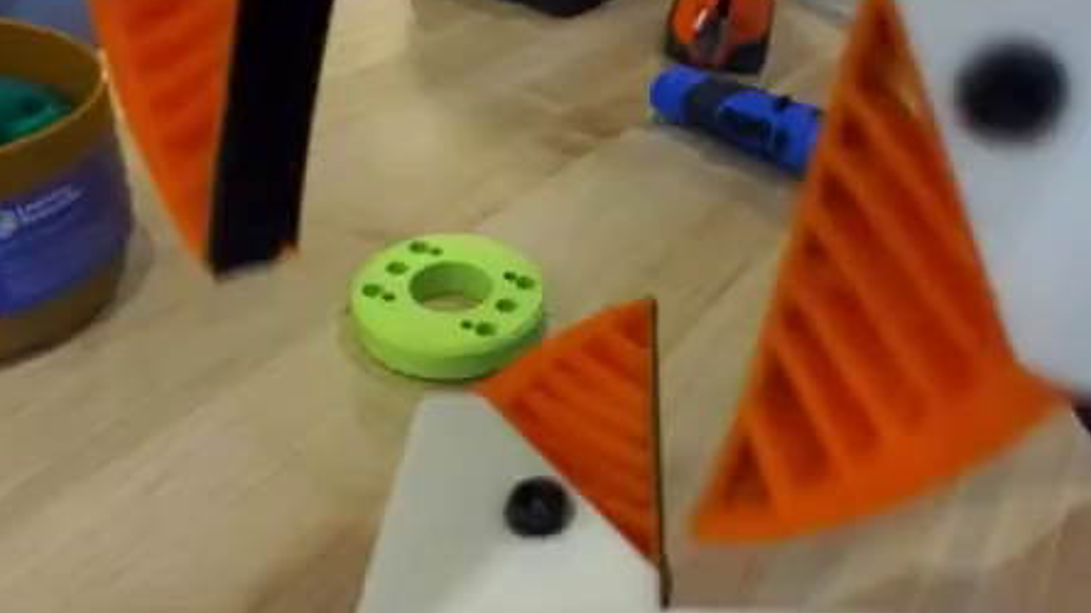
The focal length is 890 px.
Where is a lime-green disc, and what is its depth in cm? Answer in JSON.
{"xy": [444, 293], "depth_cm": 43.6}
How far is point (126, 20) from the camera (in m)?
0.171
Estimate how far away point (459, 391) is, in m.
0.391
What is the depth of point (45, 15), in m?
1.328
